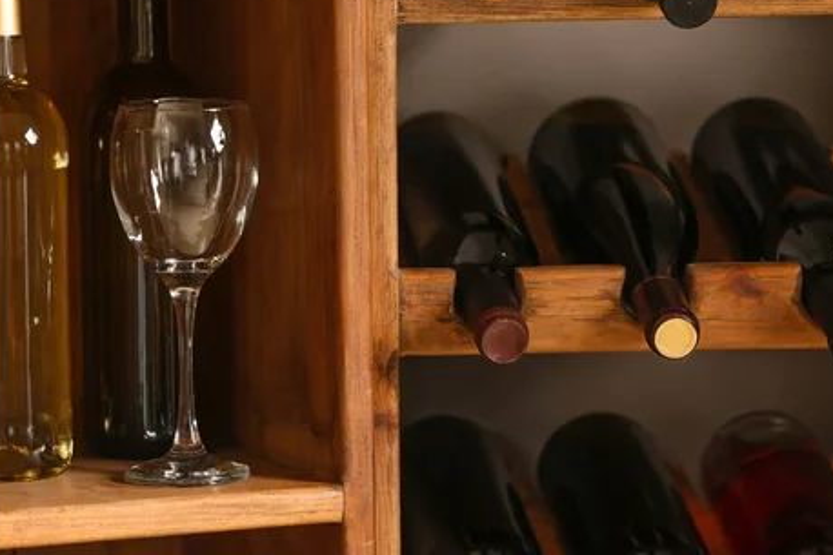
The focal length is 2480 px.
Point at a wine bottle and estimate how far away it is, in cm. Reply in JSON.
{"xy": [104, 246], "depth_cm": 136.5}
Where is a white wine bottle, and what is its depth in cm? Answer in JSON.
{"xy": [26, 241], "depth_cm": 130.3}
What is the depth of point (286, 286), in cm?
131.6
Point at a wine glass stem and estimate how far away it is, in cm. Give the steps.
Location: (186, 372)
Endpoints: (184, 288), (186, 454)
Span in the image = √((186 − 184)² + (454 − 288)²) = 166 px
Physical span ≈ 8.6 cm
Distance from the camera = focal length × physical span ÷ span in the image = 2480 × 8.6 ÷ 166 = 128.5 cm
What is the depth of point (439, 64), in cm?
156.7
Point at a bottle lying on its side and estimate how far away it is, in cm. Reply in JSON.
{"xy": [795, 215], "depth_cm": 141.2}
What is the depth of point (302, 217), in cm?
129.2
